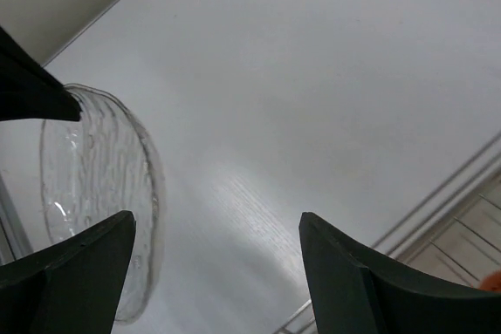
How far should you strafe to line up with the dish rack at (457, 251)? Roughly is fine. 21 cm right.
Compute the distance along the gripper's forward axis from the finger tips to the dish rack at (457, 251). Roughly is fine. 7 cm.
